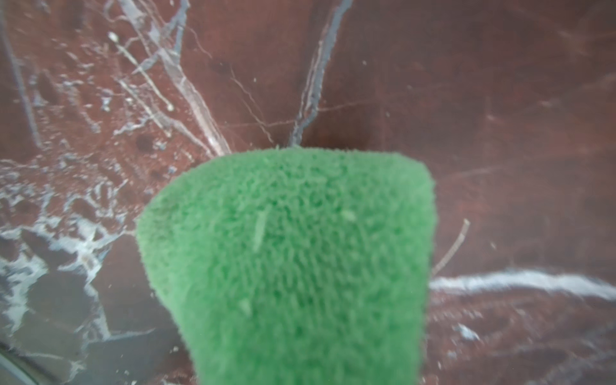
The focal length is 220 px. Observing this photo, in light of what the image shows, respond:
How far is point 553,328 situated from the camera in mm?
116

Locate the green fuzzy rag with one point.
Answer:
(293,260)

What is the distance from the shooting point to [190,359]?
172 millimetres

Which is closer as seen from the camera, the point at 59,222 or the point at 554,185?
the point at 554,185

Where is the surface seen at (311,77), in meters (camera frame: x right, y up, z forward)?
(0.003, 0.043, 0.090)

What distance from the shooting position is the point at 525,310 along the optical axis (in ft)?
0.38

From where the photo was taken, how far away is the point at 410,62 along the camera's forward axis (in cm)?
8.3

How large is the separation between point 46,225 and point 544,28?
0.27 meters

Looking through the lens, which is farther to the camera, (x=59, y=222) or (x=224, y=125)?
(x=59, y=222)

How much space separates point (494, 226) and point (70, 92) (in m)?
0.21

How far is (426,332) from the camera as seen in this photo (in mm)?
129

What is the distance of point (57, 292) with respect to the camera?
0.17 meters

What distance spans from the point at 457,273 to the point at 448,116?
0.08 meters

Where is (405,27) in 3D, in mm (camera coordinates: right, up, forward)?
(38, 56, 80)

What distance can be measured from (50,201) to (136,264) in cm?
6.1

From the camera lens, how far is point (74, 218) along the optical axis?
0.445ft

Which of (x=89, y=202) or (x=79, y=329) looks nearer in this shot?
(x=89, y=202)

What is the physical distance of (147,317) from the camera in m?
0.16
